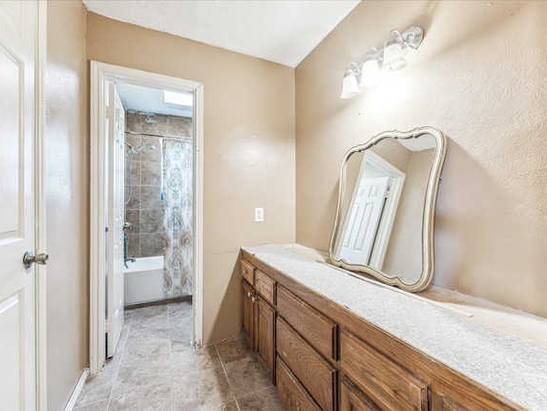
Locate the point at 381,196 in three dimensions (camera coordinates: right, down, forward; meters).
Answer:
(0.61, -0.05, 1.36)

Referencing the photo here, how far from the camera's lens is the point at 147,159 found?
11.4 feet

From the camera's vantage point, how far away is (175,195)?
319 centimetres

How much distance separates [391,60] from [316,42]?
97 centimetres

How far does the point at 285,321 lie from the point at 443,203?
0.98m

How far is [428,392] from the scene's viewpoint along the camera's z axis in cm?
61

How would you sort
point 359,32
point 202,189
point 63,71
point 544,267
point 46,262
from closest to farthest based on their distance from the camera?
1. point 544,267
2. point 46,262
3. point 63,71
4. point 359,32
5. point 202,189

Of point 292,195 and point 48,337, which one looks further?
point 292,195

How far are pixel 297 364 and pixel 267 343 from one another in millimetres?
377

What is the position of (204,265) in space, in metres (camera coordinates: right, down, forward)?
(-0.56, 0.49, 1.96)

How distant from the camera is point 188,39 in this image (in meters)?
1.92

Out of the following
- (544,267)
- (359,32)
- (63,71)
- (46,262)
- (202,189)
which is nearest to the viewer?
(544,267)

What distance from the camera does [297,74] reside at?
7.42 feet

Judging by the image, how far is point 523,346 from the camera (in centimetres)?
63

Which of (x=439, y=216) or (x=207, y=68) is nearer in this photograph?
(x=439, y=216)

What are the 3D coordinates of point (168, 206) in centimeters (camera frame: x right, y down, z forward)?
(-138, 1, 316)

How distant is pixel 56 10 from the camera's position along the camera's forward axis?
1.21 meters

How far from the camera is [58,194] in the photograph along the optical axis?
1251 millimetres

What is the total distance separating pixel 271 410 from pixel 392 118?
1.79 m

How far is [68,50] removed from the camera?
1.37 metres

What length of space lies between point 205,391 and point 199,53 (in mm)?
2463

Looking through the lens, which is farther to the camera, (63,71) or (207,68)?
(207,68)

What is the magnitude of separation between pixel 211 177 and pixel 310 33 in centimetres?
136
